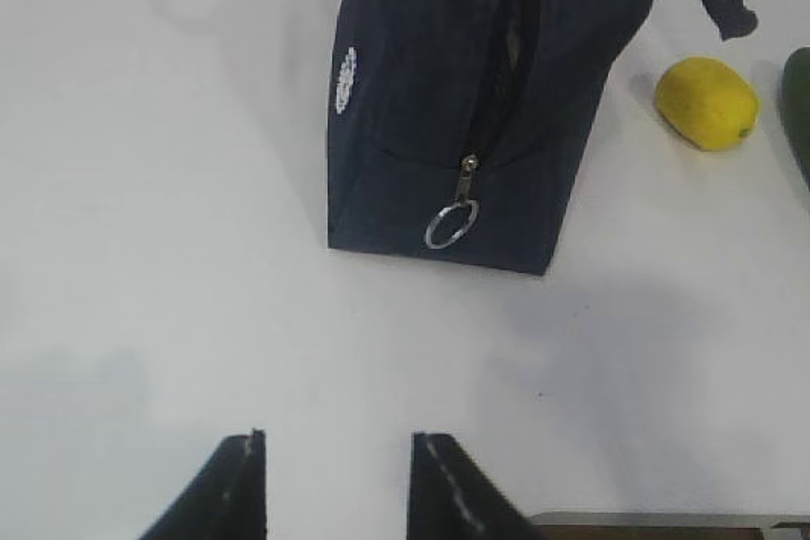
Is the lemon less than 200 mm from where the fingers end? no
